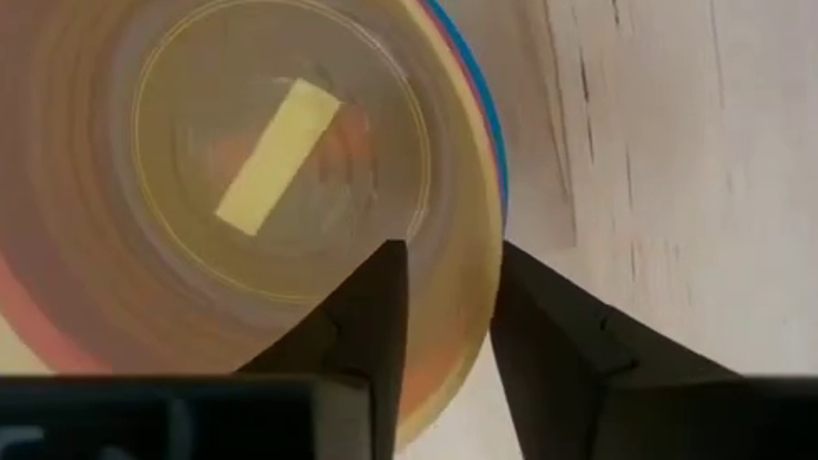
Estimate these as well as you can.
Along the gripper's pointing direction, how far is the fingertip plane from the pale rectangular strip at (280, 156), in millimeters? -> ~38 mm.
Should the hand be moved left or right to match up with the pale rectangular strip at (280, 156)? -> Left.
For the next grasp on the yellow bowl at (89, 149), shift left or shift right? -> Left.
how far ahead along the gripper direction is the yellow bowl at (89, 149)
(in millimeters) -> ~29 mm.
